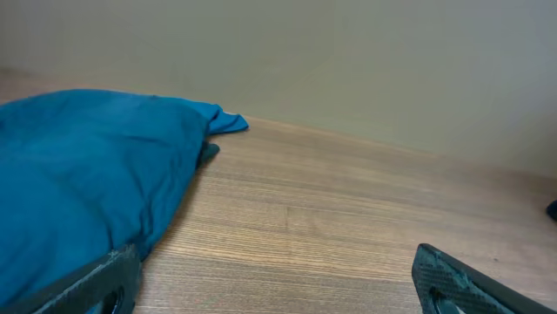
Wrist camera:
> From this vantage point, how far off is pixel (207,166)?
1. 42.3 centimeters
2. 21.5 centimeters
1.
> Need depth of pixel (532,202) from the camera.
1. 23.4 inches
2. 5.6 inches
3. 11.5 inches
1.
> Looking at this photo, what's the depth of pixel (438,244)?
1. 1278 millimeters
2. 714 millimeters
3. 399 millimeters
3.
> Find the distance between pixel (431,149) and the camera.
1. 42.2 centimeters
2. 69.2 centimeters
2.
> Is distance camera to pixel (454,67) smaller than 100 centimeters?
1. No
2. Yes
2.
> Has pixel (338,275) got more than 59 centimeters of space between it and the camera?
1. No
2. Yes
1.
